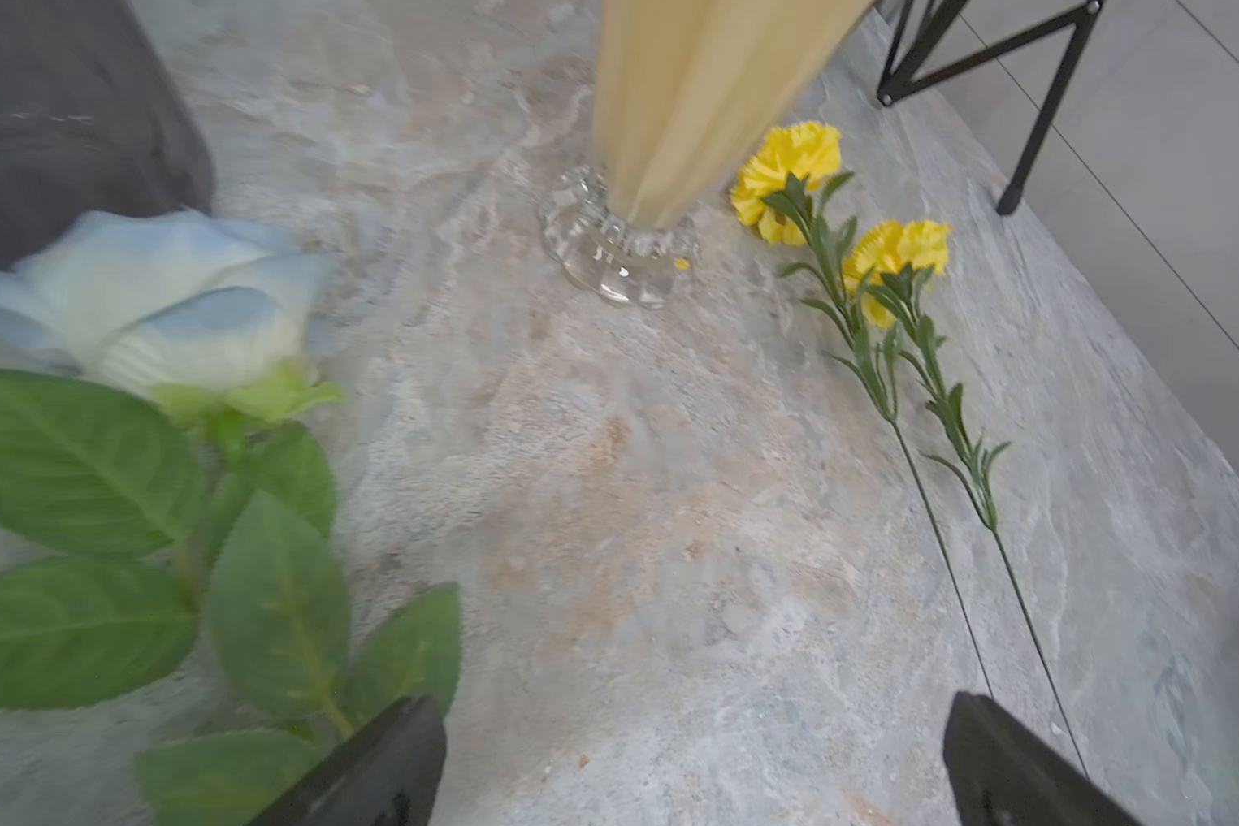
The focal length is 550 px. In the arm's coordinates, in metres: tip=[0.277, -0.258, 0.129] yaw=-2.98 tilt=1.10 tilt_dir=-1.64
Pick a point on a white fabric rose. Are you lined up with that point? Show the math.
White fabric rose: pixel (174, 300)
Spot straight below the gripper: (563, 744)
Error right in the picture ≈ -0.131 m
Error up in the picture ≈ 0.094 m
Picture right, in the arm's axes = (cos(yaw), sin(yaw)) = (cos(-2.98), sin(-2.98)) = (-0.987, -0.161)
Picture up, in the arm's axes = (-sin(yaw), cos(yaw)) = (0.161, -0.987)
Move = error right × picture right + error up × picture up = -0.131 × (-0.987, -0.161) + 0.094 × (0.161, -0.987) = (0.144, -0.072) m
New position = tip + move = (0.277, -0.258) + (0.144, -0.072) = (0.421, -0.330) m
Distance to move = √(0.144² + (-0.072)²) = 0.161 m
Lined up (within 0.02 m)? 0.161 ≥ 0.02, so no
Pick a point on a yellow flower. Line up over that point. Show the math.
Yellow flower: pixel (802, 151)
Spot straight below the gripper: (563, 744)
Error right in the picture ≈ 0.094 m
Error up in the picture ≈ 0.286 m
Picture right, in the arm's axes = (cos(yaw), sin(yaw)) = (cos(-2.98), sin(-2.98)) = (-0.987, -0.161)
Picture up, in the arm's axes = (-sin(yaw), cos(yaw)) = (0.161, -0.987)
Move = error right × picture right + error up × picture up = 0.094 × (-0.987, -0.161) + 0.286 × (0.161, -0.987) = (-0.047, -0.297) m
New position = tip + move = (0.277, -0.258) + (-0.047, -0.297) = (0.230, -0.555) m
Distance to move = √((-0.047)² + (-0.297)²) = 0.301 m
Lined up before the move (within 0.02 m)? 0.301 ≥ 0.02, so no
